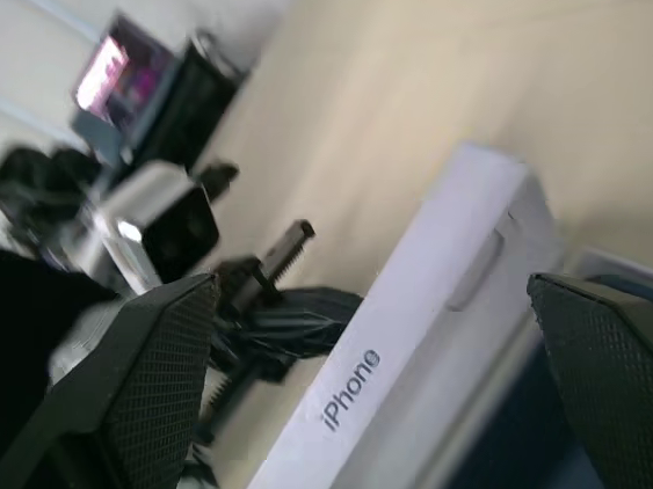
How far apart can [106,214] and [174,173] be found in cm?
4.0

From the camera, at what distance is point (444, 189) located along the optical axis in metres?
0.15

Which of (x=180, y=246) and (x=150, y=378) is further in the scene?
(x=180, y=246)

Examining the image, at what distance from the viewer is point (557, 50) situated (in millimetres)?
264

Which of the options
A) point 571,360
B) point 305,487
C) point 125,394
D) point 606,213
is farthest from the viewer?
point 606,213

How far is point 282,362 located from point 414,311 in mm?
100

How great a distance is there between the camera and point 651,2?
0.23 metres

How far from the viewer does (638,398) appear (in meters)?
0.07

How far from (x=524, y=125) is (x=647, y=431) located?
0.23m

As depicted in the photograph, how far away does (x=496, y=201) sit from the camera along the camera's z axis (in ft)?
0.46

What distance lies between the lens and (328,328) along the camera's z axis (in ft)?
0.69

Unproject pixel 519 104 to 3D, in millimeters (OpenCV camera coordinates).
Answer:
(114, -83, 270)

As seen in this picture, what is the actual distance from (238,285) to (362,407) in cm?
10.0

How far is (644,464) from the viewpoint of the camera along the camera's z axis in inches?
2.54

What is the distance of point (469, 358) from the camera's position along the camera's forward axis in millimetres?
171

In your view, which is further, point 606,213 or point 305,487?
point 606,213

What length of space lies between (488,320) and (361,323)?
52 millimetres

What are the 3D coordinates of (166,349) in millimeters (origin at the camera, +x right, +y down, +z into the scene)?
(-26, 17, 74)

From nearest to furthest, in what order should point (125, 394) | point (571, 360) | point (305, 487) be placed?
1. point (125, 394)
2. point (571, 360)
3. point (305, 487)

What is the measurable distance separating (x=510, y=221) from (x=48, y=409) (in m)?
0.13

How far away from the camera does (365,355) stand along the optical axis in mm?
150

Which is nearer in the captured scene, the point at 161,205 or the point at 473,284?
the point at 473,284

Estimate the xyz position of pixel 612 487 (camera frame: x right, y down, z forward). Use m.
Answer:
(0.047, 0.040, 0.072)
